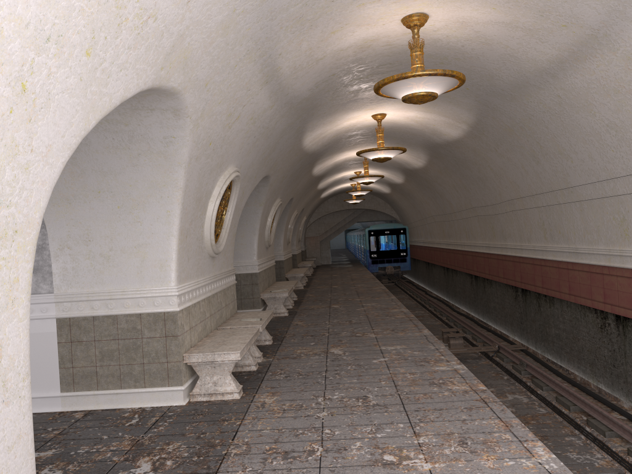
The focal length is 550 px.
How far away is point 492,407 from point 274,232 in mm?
9351

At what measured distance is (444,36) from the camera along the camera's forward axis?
21.8ft

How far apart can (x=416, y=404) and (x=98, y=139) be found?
3867 millimetres

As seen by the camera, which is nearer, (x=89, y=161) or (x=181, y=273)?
(x=89, y=161)

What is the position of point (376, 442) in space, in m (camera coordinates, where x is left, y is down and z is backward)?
(-0.47, 1.62, -4.31)

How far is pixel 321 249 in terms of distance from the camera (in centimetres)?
3268

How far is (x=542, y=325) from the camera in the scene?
1088 cm

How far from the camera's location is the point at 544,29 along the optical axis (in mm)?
5847

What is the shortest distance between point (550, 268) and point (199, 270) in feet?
21.8

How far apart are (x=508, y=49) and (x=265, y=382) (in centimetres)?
493

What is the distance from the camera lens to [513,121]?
8751 millimetres

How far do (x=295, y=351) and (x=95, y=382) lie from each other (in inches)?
120

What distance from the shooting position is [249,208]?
1140 centimetres

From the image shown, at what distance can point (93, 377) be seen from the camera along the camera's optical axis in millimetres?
5711

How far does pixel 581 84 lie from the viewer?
21.2 ft

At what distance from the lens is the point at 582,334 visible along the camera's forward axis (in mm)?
9083

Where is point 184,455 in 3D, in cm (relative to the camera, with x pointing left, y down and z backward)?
(104, 172, -431)

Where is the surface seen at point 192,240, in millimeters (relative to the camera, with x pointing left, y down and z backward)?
(1413, 39, -6281)

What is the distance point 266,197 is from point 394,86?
18.8 ft

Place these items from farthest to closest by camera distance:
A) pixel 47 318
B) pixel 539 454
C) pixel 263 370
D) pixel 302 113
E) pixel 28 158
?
1. pixel 302 113
2. pixel 263 370
3. pixel 47 318
4. pixel 539 454
5. pixel 28 158

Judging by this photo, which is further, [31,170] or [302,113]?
[302,113]

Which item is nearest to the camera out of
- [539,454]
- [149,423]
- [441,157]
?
[539,454]

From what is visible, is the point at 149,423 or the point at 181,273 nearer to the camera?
the point at 149,423
